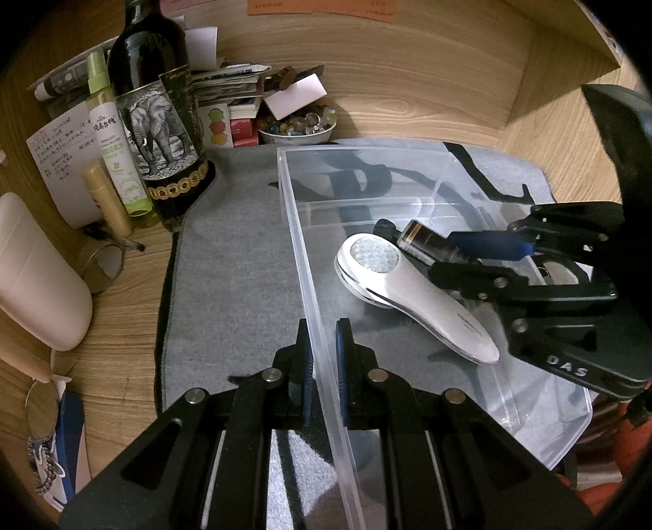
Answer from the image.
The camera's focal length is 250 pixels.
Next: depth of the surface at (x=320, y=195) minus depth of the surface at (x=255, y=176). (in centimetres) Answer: -4.9 cm
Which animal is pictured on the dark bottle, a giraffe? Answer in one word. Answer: Elephant
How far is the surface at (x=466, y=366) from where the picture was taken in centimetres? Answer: 16.3 cm
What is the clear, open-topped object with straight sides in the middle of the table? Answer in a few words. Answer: A transparent plastic bin
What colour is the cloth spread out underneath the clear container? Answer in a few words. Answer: Grey
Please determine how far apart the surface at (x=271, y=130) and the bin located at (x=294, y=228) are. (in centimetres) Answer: 21.1 cm
